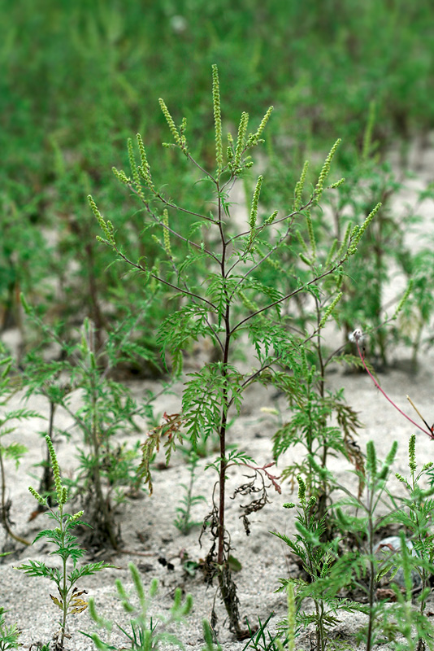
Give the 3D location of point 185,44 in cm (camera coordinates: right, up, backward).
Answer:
(-31, 275, -655)

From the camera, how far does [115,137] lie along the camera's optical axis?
4.25 m

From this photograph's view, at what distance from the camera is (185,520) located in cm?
294

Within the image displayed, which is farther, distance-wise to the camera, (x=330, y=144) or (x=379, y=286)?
(x=330, y=144)

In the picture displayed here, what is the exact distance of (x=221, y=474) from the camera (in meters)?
2.35

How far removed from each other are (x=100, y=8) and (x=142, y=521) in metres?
7.44

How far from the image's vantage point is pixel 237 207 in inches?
249

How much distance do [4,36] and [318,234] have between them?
5.87 metres

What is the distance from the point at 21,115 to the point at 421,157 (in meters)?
4.06

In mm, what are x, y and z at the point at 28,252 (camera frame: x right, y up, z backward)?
(-1226, 472, -4336)

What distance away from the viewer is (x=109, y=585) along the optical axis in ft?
8.85

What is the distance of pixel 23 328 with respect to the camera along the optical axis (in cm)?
470

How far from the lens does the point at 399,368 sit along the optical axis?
4137mm

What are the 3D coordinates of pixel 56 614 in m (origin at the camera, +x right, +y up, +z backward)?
(-0.60, -1.08, -2.49)

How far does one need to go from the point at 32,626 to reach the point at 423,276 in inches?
104

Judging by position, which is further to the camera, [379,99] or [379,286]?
[379,99]

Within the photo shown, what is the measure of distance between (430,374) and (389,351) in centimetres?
33

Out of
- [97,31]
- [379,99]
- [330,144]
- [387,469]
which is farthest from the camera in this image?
[97,31]

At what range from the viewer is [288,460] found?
3.35 m

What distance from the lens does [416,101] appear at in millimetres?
6809

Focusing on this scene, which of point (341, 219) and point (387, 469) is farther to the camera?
point (341, 219)

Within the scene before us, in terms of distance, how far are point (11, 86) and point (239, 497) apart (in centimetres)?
584

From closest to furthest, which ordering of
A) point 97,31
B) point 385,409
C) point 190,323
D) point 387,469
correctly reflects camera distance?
1. point 387,469
2. point 190,323
3. point 385,409
4. point 97,31
